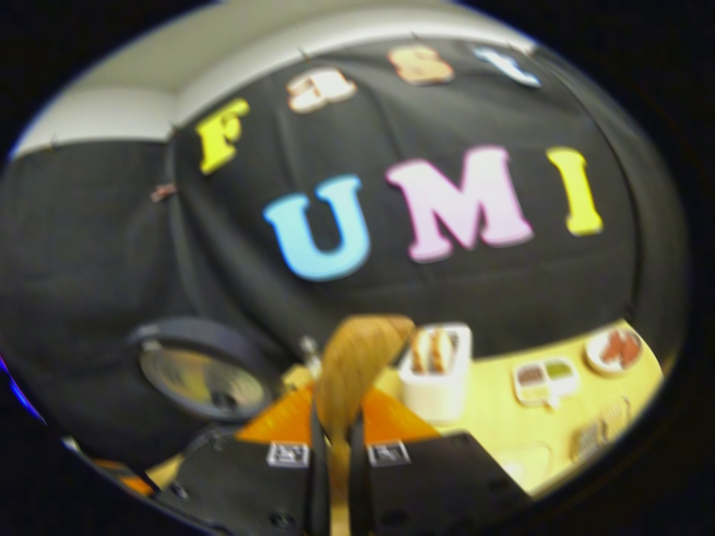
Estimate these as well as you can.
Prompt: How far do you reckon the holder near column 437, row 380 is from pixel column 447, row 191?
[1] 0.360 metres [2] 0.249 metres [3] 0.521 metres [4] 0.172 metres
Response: [3]

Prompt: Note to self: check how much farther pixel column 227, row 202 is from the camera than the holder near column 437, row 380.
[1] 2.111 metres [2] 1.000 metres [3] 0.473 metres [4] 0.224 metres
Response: [3]

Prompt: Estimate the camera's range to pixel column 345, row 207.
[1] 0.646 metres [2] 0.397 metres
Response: [1]

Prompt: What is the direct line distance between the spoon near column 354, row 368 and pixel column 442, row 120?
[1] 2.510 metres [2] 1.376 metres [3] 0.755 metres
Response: [3]

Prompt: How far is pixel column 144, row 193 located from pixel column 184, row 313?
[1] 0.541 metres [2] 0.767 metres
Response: [2]

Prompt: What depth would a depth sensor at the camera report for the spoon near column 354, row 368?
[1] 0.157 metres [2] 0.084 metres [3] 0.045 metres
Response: [2]

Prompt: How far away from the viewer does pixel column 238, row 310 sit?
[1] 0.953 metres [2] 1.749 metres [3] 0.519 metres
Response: [1]

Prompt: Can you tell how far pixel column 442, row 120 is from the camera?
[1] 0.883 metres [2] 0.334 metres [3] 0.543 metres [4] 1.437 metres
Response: [3]

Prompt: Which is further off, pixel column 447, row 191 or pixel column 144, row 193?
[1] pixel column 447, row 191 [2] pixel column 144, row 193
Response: [2]

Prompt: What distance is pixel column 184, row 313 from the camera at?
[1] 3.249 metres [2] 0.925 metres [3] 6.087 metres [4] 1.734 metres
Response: [2]

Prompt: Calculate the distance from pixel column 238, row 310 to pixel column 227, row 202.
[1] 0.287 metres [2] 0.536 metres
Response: [2]

